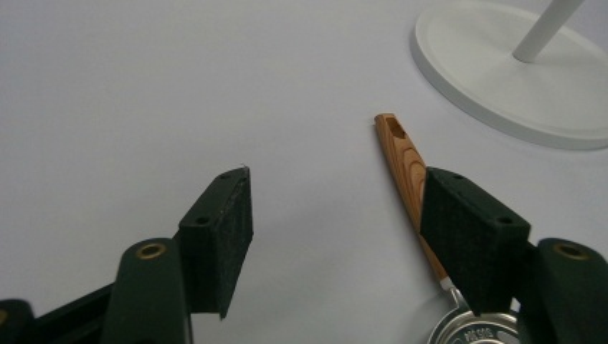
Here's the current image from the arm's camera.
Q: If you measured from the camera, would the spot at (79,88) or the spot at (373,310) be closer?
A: spot at (373,310)
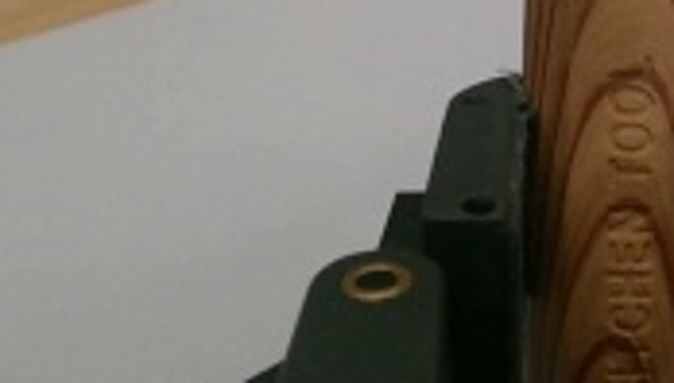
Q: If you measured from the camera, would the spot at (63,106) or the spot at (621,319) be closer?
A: spot at (621,319)
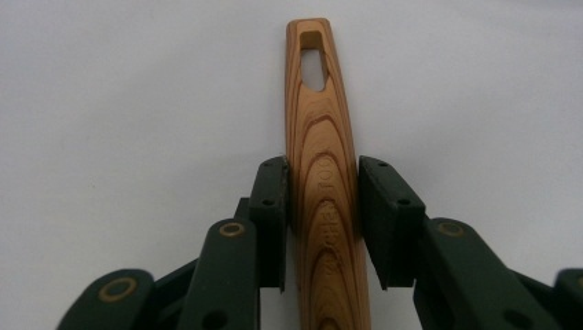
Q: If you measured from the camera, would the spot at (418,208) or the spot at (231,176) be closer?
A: spot at (418,208)
